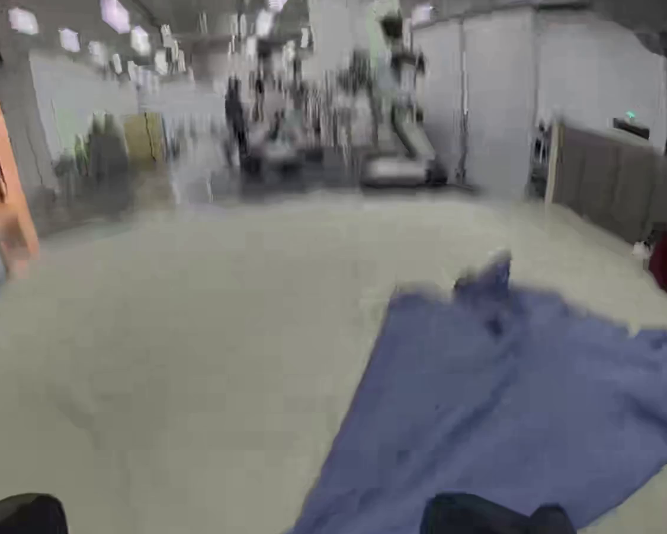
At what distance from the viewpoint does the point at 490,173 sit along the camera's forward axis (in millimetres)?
3147

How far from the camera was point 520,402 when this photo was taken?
0.329 m

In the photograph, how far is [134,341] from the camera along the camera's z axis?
414 millimetres

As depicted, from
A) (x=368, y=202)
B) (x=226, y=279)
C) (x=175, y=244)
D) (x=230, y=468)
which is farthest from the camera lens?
(x=368, y=202)

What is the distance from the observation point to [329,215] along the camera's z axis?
3.069ft

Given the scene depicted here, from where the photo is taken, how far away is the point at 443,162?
3871mm

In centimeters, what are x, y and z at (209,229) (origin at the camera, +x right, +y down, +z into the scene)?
(-32.1, -10.6, 85.1)

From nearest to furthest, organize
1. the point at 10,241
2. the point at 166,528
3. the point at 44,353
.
the point at 166,528, the point at 44,353, the point at 10,241

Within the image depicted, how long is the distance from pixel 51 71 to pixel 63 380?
25.935 ft

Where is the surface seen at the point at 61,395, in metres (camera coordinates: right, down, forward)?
(-0.342, 0.153, 0.307)

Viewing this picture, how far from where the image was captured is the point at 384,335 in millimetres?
429

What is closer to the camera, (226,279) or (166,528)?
(166,528)

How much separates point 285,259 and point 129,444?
17.96 inches

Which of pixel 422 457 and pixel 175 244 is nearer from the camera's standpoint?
pixel 422 457

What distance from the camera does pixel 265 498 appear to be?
0.229m

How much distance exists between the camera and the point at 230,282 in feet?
1.880

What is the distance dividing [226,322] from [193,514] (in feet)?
0.947

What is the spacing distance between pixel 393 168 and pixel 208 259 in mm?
2236

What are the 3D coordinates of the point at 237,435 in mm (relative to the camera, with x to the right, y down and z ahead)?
(-88, 162, 285)

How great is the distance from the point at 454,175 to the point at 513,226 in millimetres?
3050

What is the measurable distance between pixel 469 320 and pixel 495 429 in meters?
0.193

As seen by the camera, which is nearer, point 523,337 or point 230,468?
point 230,468

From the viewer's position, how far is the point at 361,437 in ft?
0.948
